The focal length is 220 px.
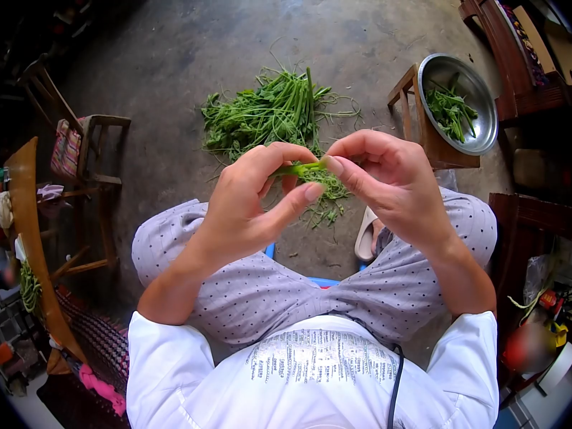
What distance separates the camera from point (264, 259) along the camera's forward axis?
1.578 feet

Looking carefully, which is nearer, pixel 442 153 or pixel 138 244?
pixel 138 244

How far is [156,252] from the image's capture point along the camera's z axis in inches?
11.41

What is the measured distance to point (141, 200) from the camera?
84.8 centimetres

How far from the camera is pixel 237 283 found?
1.279 ft

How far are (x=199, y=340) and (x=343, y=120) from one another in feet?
2.481

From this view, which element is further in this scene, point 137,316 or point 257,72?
point 257,72

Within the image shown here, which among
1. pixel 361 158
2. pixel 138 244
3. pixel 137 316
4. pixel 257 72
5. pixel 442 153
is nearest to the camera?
pixel 361 158

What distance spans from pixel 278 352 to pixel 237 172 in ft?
0.732

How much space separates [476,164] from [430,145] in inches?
6.67

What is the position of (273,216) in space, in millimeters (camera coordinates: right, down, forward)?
(-10, 2, 180)

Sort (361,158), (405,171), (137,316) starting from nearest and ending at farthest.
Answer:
(405,171), (361,158), (137,316)

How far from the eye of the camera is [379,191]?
0.507ft

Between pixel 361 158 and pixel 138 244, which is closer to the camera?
pixel 361 158

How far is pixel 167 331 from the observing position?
236mm

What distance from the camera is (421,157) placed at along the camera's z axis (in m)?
0.138

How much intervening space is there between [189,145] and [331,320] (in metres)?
0.794

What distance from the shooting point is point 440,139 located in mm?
418

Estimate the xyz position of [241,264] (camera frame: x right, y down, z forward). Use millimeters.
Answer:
(-85, 95, 411)

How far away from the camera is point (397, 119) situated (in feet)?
2.248

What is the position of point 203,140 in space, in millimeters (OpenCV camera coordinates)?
(-318, -284, 778)

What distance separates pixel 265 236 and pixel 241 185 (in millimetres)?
46

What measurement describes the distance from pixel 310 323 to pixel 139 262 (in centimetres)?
32.1
